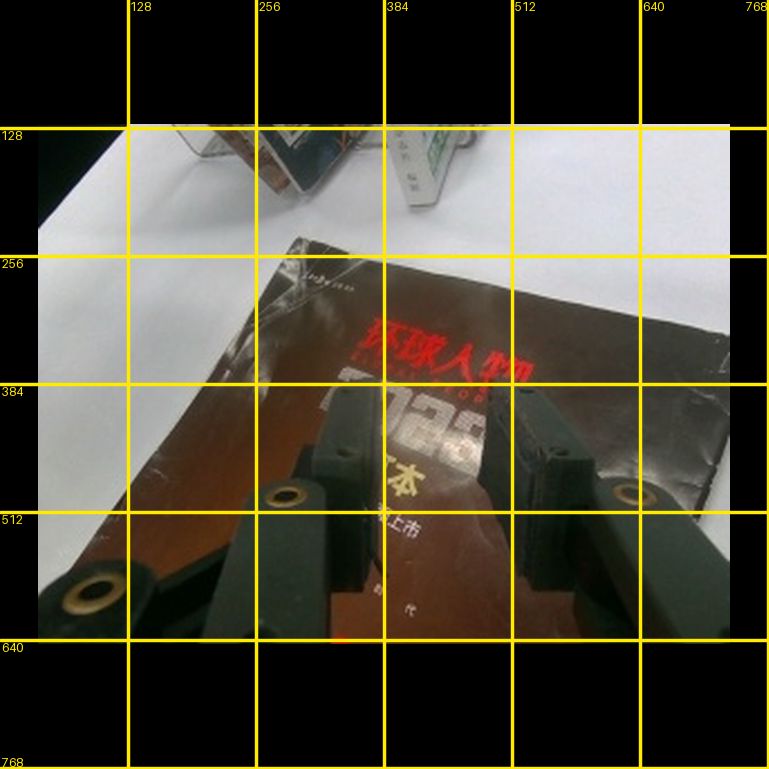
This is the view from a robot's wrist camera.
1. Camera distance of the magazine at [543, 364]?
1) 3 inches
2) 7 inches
2)
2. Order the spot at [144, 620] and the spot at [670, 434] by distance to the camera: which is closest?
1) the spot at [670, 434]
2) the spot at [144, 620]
2)
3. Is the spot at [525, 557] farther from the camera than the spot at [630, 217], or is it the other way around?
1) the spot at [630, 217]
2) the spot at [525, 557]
1)
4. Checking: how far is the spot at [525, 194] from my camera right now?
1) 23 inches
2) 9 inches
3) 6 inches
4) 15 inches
2)
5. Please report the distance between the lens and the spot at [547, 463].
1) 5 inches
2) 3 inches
2)
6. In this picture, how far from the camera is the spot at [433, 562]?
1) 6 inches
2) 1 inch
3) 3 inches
1)
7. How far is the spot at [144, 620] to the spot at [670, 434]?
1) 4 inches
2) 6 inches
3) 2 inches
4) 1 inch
2)
